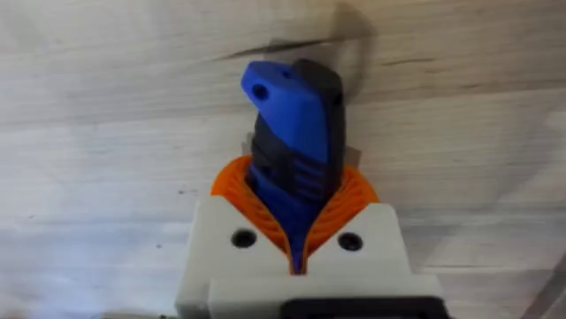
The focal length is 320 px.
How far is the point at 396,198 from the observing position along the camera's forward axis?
206 millimetres

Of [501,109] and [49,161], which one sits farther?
[49,161]

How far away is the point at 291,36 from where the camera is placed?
0.16 m

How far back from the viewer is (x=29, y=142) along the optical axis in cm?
21.6

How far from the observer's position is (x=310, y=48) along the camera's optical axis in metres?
0.16

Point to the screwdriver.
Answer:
(292,105)

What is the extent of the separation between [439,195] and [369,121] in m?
0.07

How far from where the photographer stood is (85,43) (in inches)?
6.77

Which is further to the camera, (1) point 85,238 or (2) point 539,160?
(1) point 85,238

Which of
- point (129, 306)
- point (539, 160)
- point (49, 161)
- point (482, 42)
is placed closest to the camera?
point (482, 42)

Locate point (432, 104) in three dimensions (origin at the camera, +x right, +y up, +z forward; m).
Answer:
(0.074, 0.026, 0.166)

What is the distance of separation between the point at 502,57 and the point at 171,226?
0.784 feet

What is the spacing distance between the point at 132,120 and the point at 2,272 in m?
0.27

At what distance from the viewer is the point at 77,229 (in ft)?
0.88

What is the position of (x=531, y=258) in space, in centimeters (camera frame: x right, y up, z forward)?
(17.1, -7.2, 22.6)

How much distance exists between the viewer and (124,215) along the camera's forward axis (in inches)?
9.91

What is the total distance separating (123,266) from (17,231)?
9.3 cm

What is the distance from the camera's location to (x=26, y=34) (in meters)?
0.17
